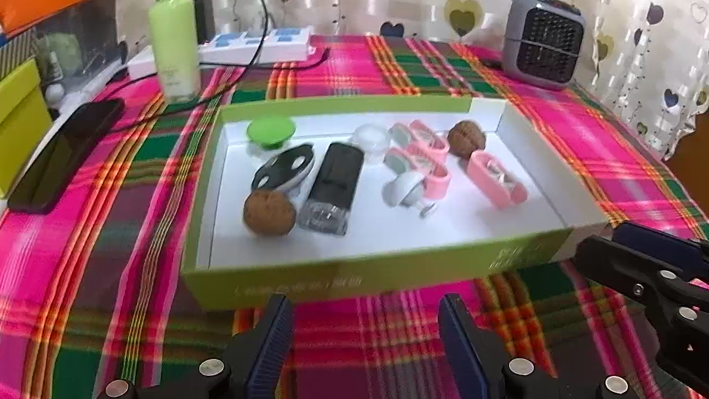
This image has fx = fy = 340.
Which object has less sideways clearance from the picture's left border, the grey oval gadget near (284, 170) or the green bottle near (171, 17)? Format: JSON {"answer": "the green bottle"}
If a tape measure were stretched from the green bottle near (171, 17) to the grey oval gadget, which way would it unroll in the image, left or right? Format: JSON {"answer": "right"}
